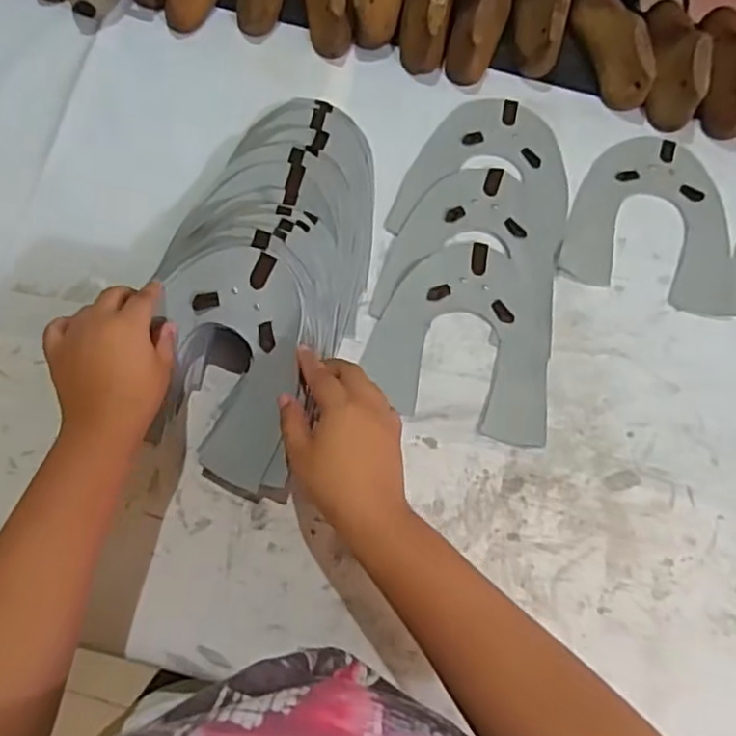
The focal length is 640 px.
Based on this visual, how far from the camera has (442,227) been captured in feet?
1.903

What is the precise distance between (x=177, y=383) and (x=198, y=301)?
0.226 ft

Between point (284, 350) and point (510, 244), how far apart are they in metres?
0.235

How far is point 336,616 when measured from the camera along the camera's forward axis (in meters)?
0.480

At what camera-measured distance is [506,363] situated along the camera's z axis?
557 millimetres

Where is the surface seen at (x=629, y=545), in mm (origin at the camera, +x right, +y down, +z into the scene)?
(199, 138, 534)

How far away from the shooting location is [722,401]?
1.904 feet

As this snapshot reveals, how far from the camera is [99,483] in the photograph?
0.378 m

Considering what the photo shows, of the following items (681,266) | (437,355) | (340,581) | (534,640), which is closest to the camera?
(534,640)

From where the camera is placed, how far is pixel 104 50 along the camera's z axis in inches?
22.30

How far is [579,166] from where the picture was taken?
613 millimetres

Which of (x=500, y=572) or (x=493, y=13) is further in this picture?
(x=493, y=13)

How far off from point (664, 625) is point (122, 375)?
0.443m

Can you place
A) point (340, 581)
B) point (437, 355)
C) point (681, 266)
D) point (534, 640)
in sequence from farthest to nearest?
point (681, 266) → point (437, 355) → point (340, 581) → point (534, 640)

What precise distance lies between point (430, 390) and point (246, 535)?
7.48 inches

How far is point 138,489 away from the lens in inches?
18.64

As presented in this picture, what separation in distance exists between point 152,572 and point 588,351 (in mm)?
400

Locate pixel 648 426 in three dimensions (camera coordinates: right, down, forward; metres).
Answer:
(0.225, 0.048, 0.563)

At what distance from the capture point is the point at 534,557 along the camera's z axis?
52.0cm

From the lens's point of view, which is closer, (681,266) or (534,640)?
(534,640)

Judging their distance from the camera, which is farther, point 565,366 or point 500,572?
point 565,366

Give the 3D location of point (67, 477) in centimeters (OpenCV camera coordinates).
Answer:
(-18.4, 6.7, 36.8)

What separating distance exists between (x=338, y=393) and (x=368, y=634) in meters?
0.190
